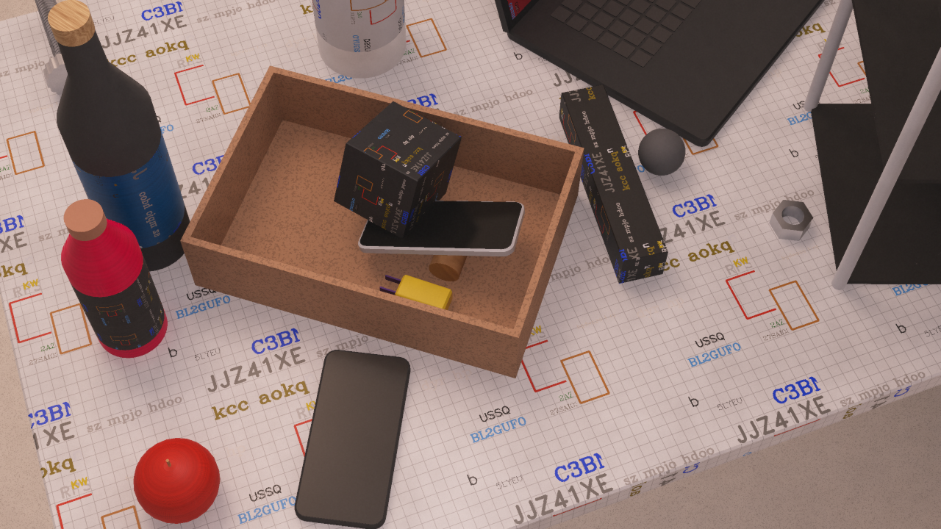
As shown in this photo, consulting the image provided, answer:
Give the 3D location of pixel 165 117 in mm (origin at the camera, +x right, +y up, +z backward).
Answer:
(-295, 142, -1313)

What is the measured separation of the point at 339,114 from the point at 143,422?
33.6 centimetres

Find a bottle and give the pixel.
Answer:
[112,281]

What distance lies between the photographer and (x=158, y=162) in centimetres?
111.9

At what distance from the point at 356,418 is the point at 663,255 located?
30.4cm

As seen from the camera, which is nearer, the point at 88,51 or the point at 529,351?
the point at 88,51

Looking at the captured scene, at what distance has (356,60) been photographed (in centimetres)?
131.6

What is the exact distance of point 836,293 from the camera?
1216mm

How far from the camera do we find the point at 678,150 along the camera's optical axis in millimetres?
1250

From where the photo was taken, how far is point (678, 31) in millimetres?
1356

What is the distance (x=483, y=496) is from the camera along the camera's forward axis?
111.6 cm

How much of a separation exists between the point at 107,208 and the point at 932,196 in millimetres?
744

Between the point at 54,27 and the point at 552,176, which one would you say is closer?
the point at 54,27

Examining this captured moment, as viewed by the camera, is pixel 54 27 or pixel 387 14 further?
pixel 387 14

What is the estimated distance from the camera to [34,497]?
2017 mm

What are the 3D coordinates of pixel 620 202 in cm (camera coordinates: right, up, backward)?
(13.4, 5.6, -121.8)

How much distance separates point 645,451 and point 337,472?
25.7 centimetres

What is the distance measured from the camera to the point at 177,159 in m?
1.287
